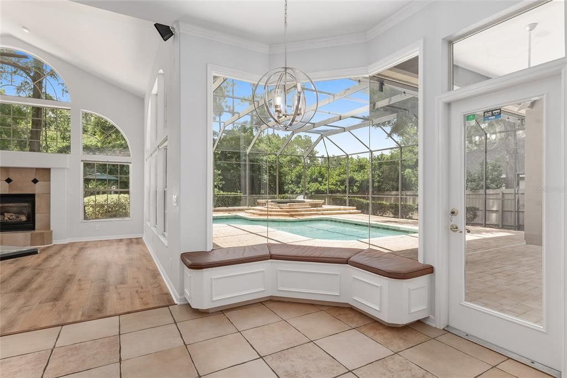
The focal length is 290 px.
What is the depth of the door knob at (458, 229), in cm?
260.7
